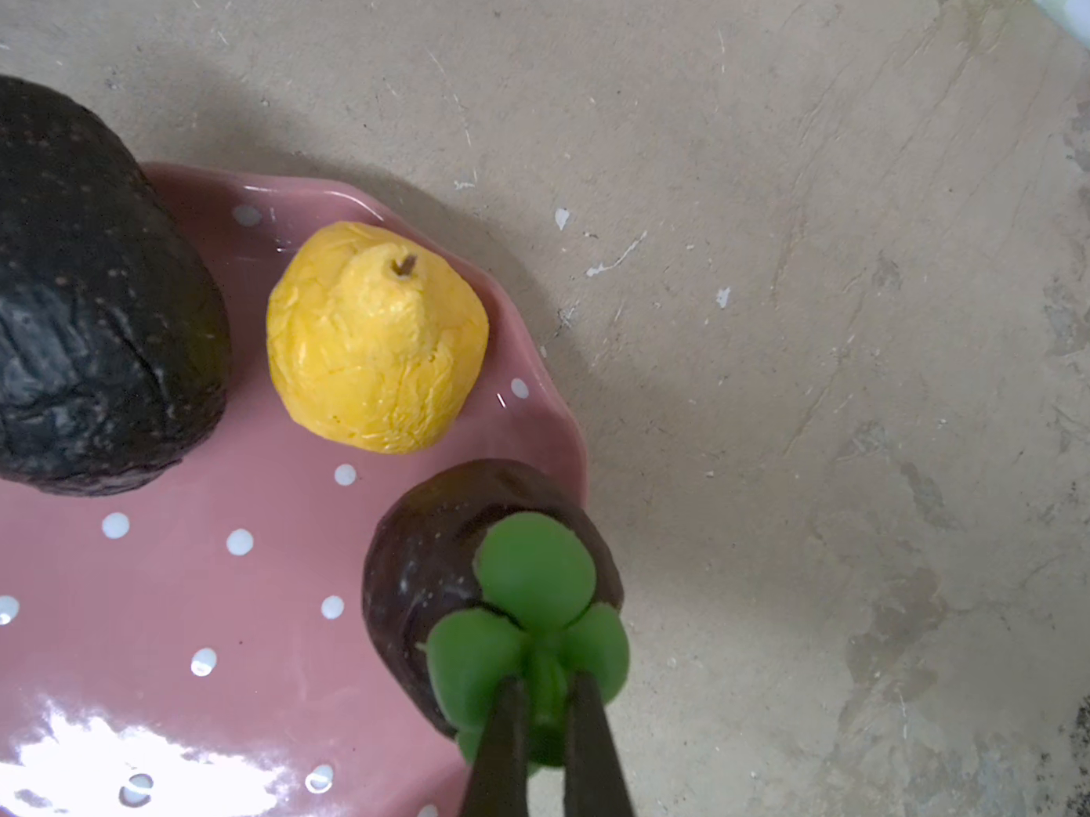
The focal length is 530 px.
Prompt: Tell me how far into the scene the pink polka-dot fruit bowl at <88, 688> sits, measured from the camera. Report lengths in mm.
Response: around 139 millimeters

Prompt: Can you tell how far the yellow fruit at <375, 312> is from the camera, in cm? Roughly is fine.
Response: around 11 centimeters

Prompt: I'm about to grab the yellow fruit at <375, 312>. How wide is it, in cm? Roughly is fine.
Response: around 5 centimeters

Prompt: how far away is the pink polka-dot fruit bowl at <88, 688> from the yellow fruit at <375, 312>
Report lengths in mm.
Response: around 125 millimeters

